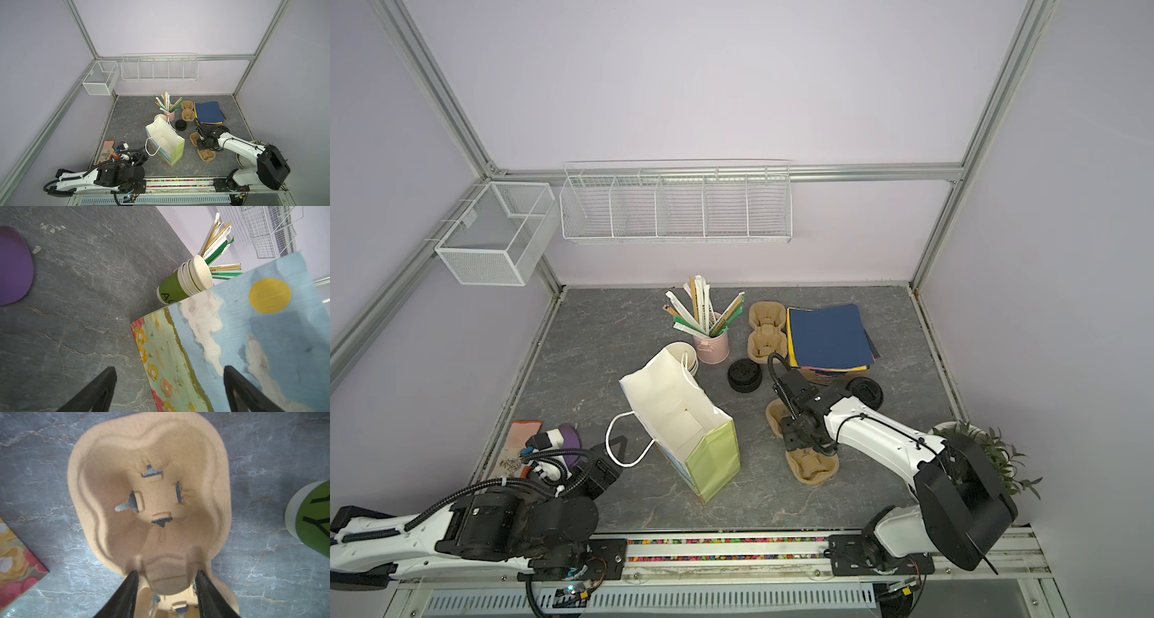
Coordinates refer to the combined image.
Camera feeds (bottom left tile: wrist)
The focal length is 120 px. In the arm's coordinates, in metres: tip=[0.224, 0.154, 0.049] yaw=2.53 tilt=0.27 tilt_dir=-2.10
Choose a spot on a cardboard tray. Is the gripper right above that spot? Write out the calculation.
Cardboard tray: pixel (152, 497)
Spot straight below the gripper: (165, 577)
Offset right in the picture ≈ -0.014 m
Offset up in the picture ≈ 0.058 m
Picture right, in the arm's axes = (cos(yaw), sin(yaw)) = (cos(2.53), sin(2.53)) = (-0.819, 0.574)
Picture up, in the arm's axes = (-sin(yaw), cos(yaw)) = (-0.574, -0.819)
Move = offset right × picture right + offset up × picture up = -0.014 × (-0.819, 0.574) + 0.058 × (-0.574, -0.819) = (-0.022, -0.056) m
Goal = tip + move = (0.224, 0.154) + (-0.022, -0.056) = (0.202, 0.098) m
Distance to move = √((-0.022)² + (-0.056)²) = 0.060 m
Lined up (within 0.02 m)? 0.060 ≥ 0.02, so no
